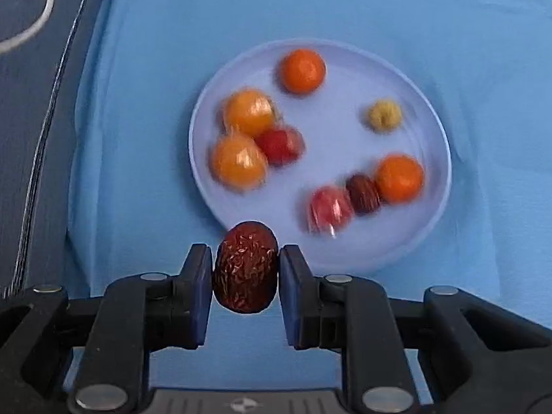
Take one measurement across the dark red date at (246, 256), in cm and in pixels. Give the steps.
Real size ≈ 2.8 cm
Opposite edges: (242, 314), (250, 221)
Size in the image = √((250 - 242)² + (314 - 221)²) = 93 px
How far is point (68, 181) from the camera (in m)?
0.328
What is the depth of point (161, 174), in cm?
35.2
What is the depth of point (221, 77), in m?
0.380
